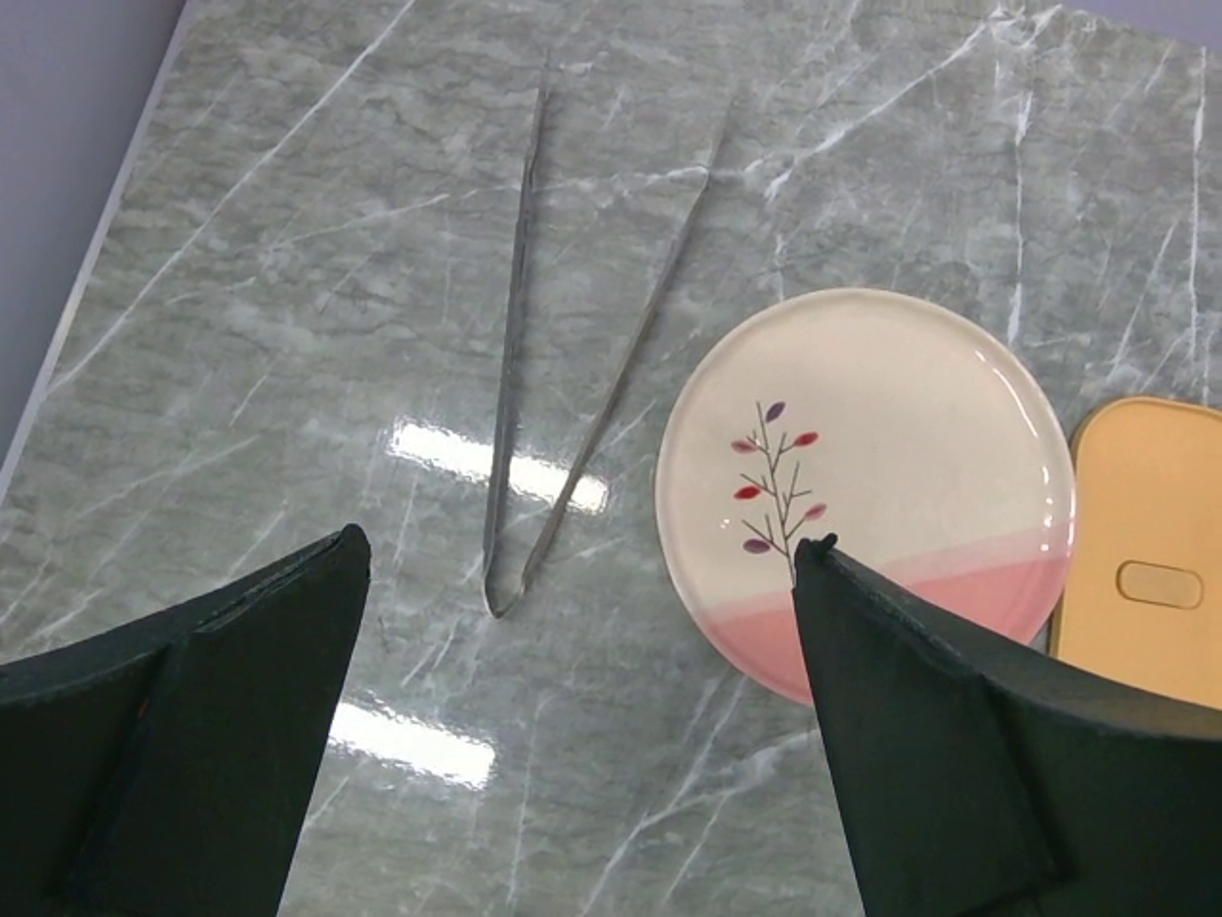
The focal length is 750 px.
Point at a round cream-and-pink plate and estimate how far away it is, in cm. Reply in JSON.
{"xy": [863, 415], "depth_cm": 37.5}
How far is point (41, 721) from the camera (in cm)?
6.6
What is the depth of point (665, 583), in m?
0.368
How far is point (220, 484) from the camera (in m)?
0.364
